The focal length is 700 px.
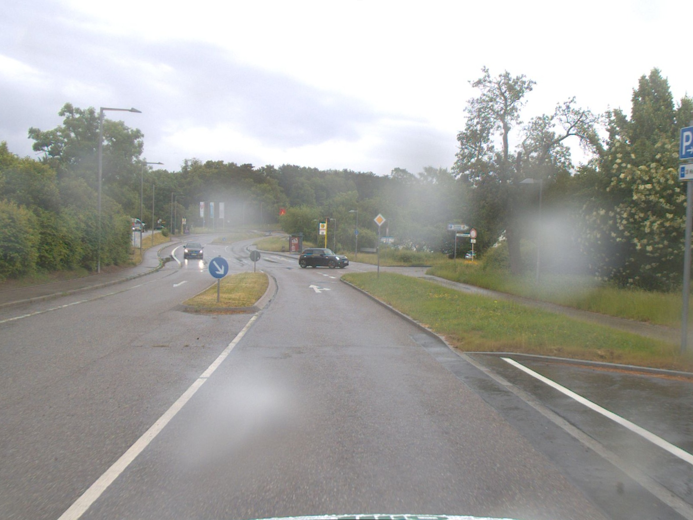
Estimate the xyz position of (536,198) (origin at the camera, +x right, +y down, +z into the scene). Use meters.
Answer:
(8.34, -2.58, 30.51)

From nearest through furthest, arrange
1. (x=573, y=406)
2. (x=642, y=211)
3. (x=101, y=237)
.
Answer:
(x=573, y=406), (x=642, y=211), (x=101, y=237)

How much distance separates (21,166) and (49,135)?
30666mm

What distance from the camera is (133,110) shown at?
117ft

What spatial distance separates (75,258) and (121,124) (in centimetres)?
3721

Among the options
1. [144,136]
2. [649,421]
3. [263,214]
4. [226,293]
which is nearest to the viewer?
[649,421]

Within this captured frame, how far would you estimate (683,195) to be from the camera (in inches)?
853

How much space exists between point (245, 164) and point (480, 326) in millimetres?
9105

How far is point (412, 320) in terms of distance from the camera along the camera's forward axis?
1629cm

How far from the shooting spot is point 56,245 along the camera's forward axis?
2954 cm

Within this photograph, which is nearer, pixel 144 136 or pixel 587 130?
pixel 587 130

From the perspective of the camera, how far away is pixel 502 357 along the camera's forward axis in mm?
10851

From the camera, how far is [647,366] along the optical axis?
9.49 m

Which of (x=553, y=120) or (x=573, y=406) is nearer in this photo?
(x=573, y=406)

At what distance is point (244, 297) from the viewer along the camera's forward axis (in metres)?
22.4

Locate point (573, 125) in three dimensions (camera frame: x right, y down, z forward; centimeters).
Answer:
(946, -532, 2899)

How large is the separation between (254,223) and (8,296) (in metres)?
9.15

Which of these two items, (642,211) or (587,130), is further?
(587,130)

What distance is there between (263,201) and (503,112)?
16.0 metres

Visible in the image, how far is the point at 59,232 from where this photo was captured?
29556 mm

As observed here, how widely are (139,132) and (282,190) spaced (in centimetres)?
4554

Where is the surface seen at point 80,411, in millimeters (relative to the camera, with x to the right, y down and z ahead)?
(-2687, 1452, 7106)

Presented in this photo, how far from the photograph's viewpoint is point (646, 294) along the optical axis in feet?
62.7
